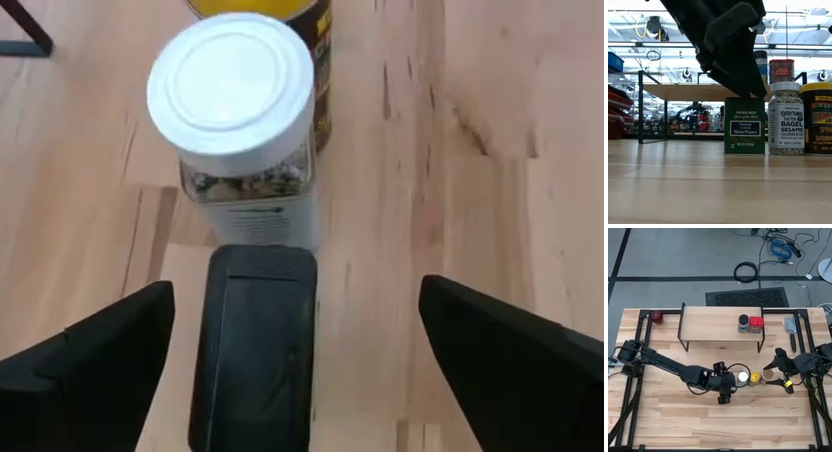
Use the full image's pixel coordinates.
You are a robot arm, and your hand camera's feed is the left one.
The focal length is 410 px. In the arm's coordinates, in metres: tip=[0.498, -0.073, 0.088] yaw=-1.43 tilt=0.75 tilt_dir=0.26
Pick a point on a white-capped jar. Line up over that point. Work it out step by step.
White-capped jar: at (234, 93)
Going straight down, the gripper lands at: (299, 304)
Offset right in the image ≈ -0.014 m
Offset up in the image ≈ 0.050 m
Image right, in the arm's axes = (cos(yaw), sin(yaw)) = (cos(-1.43), sin(-1.43)) = (0.140, -0.990)
Image up, in the arm's axes = (-sin(yaw), cos(yaw)) = (0.990, 0.140)
Move = offset right × image right + offset up × image up = -0.014 × (0.140, -0.990) + 0.050 × (0.990, 0.140) = (0.048, 0.021) m
Goal = tip + move = (0.498, -0.073) + (0.048, 0.021) = (0.546, -0.052) m
Distance to move = √(0.048² + 0.021²) = 0.052 m
Lined up before the move (within 0.02 m)? 0.052 ≥ 0.02, so no
